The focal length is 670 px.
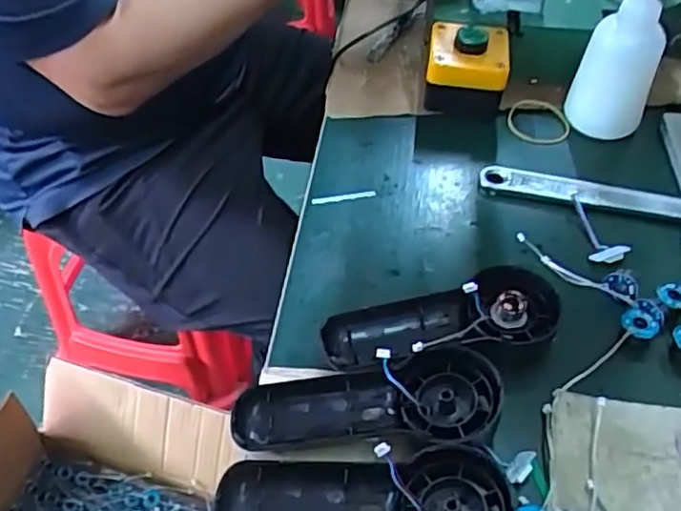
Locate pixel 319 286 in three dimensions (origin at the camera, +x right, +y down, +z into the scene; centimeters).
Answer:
(-1.5, 2.2, 47.6)

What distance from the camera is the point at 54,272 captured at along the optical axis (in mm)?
1142

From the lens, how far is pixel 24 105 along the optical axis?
2.290ft

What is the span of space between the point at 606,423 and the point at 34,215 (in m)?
0.67

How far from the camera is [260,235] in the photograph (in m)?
0.73

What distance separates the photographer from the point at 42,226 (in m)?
0.79

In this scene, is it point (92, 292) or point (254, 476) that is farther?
point (92, 292)

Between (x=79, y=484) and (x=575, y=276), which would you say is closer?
(x=575, y=276)

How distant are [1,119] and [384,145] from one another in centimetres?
43.1

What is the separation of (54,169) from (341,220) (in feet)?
1.32

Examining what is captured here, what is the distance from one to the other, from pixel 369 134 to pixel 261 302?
223 mm

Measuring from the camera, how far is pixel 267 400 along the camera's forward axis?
40.0 cm

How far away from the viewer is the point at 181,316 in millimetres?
786

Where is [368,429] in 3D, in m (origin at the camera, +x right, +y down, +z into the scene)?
(0.016, 0.099, 0.383)

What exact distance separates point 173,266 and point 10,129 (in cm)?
23.5

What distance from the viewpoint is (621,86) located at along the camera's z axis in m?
0.56

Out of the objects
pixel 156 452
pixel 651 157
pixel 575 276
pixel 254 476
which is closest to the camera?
pixel 254 476

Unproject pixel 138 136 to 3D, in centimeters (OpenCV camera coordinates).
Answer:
(-22.9, -13.5, 76.6)

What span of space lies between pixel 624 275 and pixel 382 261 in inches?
6.54

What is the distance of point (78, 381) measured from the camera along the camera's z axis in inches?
34.91

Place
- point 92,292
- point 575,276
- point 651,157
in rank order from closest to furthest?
1. point 575,276
2. point 651,157
3. point 92,292

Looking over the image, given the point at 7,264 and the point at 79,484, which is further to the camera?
the point at 7,264

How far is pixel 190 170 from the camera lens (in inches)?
30.62
